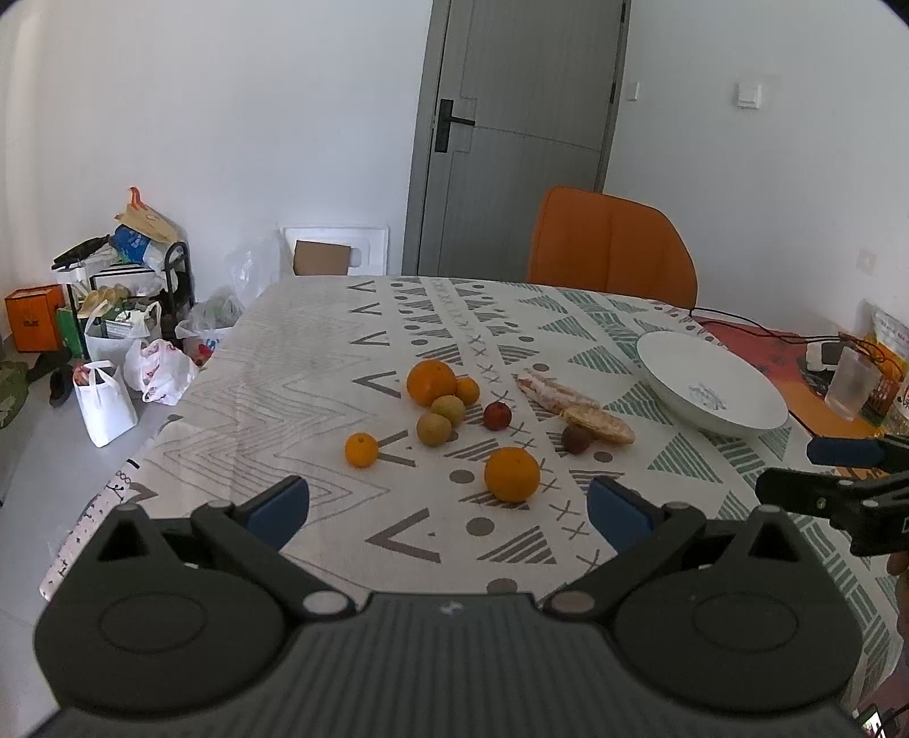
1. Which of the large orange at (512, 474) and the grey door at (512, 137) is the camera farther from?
the grey door
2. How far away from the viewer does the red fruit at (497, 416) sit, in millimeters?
approximately 351 mm
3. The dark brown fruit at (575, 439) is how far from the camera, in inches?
approximately 13.2 in
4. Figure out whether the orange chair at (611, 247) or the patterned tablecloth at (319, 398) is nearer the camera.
the patterned tablecloth
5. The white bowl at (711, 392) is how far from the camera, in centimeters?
approximately 45.0 cm
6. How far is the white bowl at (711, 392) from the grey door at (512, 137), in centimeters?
approximately 155.8 cm
